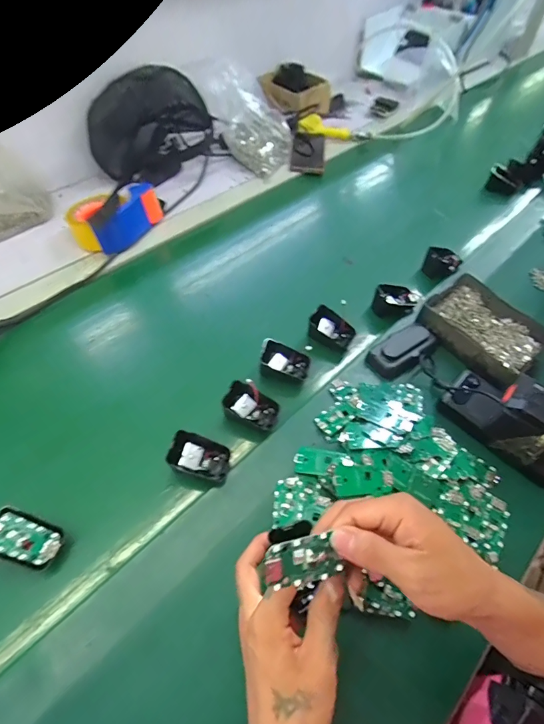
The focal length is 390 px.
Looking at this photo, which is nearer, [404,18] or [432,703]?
[432,703]

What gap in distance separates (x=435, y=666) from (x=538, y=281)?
61.6 cm

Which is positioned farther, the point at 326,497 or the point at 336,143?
the point at 336,143

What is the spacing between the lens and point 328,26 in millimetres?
1200

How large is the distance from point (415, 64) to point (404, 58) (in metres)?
0.065

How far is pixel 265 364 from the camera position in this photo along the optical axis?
20.00 inches

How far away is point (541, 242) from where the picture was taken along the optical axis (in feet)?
2.562

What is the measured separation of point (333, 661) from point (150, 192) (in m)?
0.703

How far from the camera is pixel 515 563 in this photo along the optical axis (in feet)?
1.618

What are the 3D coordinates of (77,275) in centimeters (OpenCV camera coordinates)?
(-32.6, -14.5, 65.1)

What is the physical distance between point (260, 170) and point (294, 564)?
0.811 metres

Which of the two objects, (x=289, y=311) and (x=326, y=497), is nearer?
(x=326, y=497)

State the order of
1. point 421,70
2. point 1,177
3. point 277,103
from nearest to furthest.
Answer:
1. point 1,177
2. point 277,103
3. point 421,70

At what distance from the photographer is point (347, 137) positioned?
98.6cm

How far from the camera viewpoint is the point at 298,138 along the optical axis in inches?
40.50

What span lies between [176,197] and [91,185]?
191mm

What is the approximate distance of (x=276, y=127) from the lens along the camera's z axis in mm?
869

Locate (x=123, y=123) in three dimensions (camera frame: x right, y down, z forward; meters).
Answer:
(-0.303, -0.487, 0.791)

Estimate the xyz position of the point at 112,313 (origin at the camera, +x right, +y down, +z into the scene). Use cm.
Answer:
(-29.0, -8.9, 70.5)

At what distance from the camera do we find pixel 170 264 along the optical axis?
29.82 inches

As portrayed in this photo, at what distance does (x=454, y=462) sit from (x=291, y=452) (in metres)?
0.190

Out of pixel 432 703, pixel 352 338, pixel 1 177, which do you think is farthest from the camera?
pixel 1 177

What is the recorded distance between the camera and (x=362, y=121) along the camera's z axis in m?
1.078
